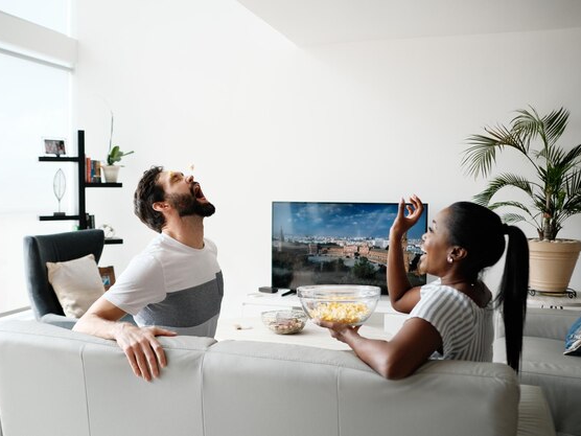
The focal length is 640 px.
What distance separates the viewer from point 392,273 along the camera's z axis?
2117 millimetres

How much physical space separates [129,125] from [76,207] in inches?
40.3

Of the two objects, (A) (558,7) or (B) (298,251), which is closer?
(A) (558,7)

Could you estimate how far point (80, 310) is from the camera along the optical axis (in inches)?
155

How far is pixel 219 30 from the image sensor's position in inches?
226

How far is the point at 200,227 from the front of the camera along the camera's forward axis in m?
2.24

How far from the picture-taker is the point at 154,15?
5.98m

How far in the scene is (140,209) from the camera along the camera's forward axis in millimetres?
2323

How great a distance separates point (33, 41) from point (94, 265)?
8.44ft

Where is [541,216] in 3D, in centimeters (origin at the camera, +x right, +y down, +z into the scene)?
(185, -1, 474)

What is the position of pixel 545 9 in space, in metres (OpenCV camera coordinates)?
(1.67, -1.36, 4.21)

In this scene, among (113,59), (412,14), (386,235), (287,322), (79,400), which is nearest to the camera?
(79,400)

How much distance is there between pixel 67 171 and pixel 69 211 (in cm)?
42

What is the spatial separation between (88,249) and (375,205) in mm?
2216

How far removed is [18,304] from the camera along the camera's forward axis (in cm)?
583

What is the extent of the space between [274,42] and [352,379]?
4503 mm

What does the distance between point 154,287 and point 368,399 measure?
0.81 meters

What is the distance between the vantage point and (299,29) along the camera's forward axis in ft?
15.8

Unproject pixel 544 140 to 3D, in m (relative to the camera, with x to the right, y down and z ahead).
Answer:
(1.72, -0.52, 4.36)

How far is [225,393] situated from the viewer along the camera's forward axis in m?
1.58

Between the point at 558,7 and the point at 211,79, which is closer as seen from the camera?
the point at 558,7

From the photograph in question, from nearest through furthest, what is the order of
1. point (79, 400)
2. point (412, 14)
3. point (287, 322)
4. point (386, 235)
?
1. point (79, 400)
2. point (287, 322)
3. point (412, 14)
4. point (386, 235)

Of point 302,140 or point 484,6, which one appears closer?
point 484,6
